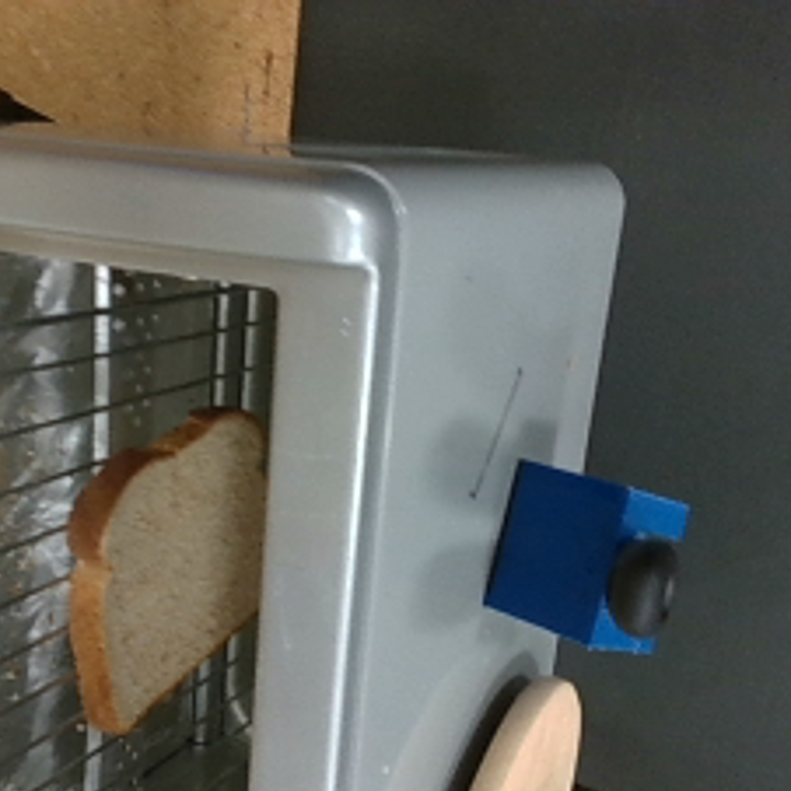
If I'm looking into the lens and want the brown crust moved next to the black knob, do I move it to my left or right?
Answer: left
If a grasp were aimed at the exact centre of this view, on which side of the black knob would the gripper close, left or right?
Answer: left
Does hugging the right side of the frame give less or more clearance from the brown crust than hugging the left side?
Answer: more
